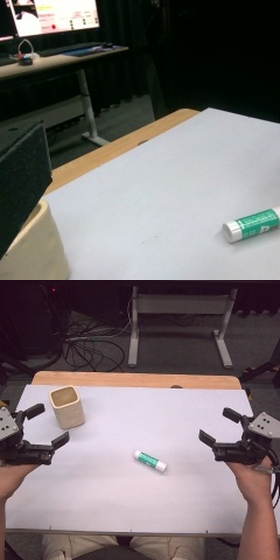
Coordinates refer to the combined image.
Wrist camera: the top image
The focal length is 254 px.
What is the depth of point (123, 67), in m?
2.57
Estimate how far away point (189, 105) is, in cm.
160.1
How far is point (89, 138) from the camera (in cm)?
202.0
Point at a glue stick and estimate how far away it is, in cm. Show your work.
Pixel: (258, 223)
Opposite edges: (255, 214), (262, 234)
Span in the image = sqrt((262 - 255)^2 + (234 - 214)^2) = 21 px
Physical span ≈ 2.6 cm
Depth = focal length * physical span / span in the image = 254 * 2.6 / 21 = 31.4 cm
